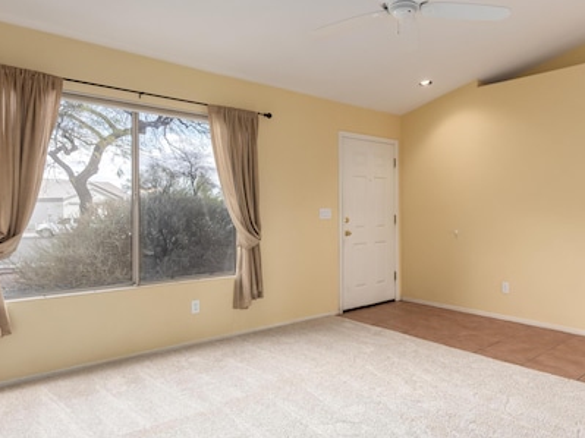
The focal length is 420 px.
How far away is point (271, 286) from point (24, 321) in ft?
7.09

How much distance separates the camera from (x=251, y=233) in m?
4.41

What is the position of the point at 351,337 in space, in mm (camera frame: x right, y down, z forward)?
(613, 1197, 4220)

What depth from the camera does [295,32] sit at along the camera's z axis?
3673 mm

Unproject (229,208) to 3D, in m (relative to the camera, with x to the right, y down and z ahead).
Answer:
(-0.60, -0.11, 4.31)

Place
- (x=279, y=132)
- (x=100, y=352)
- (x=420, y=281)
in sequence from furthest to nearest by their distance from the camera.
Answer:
(x=420, y=281)
(x=279, y=132)
(x=100, y=352)

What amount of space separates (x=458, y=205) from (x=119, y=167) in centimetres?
376

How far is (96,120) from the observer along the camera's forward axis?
380 cm

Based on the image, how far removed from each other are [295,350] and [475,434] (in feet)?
6.25

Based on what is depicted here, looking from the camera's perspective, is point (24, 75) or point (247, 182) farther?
point (247, 182)

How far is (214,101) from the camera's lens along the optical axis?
171 inches

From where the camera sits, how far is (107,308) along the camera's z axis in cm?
380

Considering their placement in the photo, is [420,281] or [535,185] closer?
[535,185]

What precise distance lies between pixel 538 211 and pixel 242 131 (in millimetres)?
3265

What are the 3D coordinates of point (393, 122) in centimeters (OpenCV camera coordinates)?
(145, -137, 577)

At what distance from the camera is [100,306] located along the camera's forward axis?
12.4ft

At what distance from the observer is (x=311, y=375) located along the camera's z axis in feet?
10.7

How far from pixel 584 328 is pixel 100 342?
4.50m

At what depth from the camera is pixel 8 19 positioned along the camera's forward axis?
11.1 feet

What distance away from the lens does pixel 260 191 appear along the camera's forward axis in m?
4.60

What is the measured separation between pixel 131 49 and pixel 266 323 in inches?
116

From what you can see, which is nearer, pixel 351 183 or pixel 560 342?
pixel 560 342

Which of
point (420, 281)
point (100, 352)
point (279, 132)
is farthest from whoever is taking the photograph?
point (420, 281)
